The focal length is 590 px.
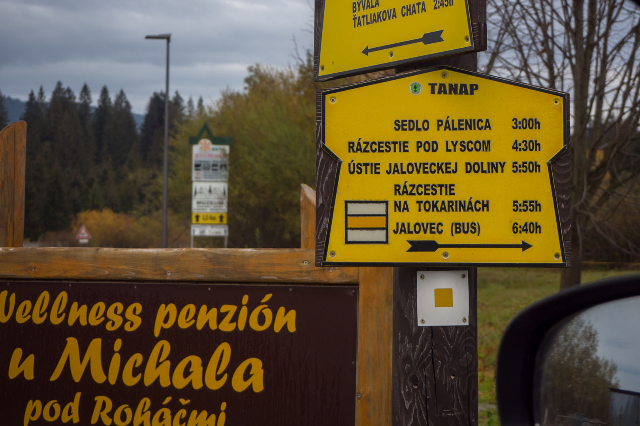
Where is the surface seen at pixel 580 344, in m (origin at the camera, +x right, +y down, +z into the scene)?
(0.60, 0.30, 1.36)

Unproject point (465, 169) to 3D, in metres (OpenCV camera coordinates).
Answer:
(0.56, -0.17, 2.24)

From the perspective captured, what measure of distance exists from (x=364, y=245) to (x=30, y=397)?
221 cm

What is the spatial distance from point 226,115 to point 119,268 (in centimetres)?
2430

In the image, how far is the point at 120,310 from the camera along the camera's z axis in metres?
3.17

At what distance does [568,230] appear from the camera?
2221 mm

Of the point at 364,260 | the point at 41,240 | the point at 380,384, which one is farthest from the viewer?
the point at 41,240

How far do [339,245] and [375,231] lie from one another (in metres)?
0.15

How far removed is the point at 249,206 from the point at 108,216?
34.1 metres

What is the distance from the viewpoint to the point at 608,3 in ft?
23.7

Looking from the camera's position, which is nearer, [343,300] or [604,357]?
[604,357]

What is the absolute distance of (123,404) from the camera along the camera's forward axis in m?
3.14

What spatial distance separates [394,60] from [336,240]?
0.76m

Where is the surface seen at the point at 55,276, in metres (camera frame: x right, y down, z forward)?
(-1.48, 0.36, 3.29)

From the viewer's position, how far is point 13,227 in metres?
3.63

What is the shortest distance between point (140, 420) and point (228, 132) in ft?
78.3

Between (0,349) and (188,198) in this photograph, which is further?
(188,198)

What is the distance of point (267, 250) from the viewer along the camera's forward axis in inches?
119

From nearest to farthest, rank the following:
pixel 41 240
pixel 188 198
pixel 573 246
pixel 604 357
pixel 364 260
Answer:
pixel 604 357 < pixel 364 260 < pixel 573 246 < pixel 188 198 < pixel 41 240

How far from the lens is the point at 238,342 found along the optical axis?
3.08 meters

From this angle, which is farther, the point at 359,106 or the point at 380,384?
the point at 380,384

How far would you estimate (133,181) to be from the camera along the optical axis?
249 ft

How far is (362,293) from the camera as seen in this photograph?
295 centimetres
